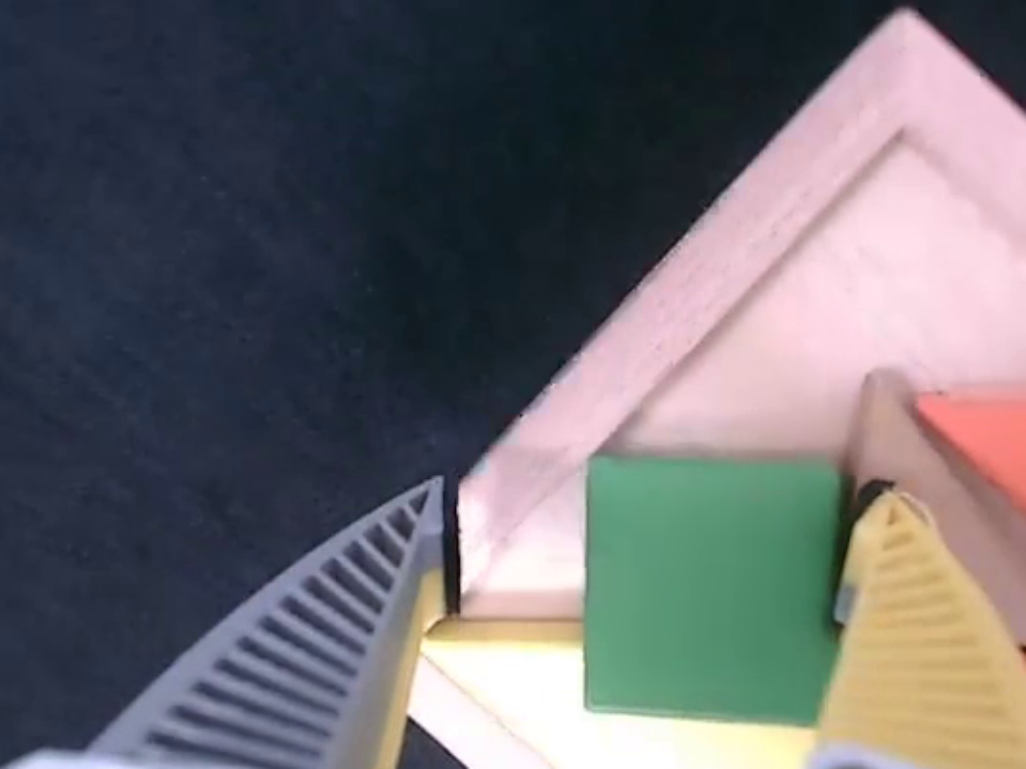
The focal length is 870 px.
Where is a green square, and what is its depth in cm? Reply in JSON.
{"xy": [712, 583], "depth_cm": 12.1}
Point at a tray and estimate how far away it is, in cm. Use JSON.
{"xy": [733, 231], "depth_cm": 11.7}
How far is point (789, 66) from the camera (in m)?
0.113
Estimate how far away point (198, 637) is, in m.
0.146
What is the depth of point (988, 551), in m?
0.121
